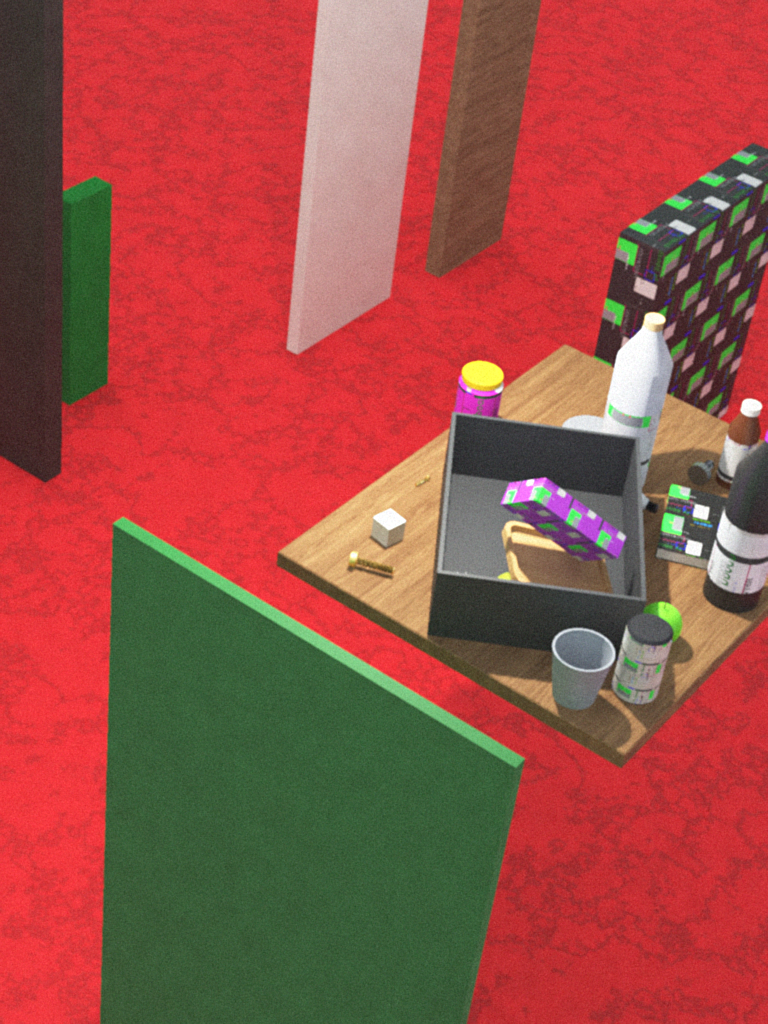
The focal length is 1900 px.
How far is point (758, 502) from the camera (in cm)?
276.5
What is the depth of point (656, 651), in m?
2.647
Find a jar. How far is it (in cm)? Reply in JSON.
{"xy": [479, 390], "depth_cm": 309.4}
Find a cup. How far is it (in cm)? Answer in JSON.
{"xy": [579, 667], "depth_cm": 272.6}
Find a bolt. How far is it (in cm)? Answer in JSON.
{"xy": [369, 563], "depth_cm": 287.0}
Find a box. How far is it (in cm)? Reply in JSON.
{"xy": [563, 520], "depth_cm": 275.1}
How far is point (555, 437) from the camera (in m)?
3.028
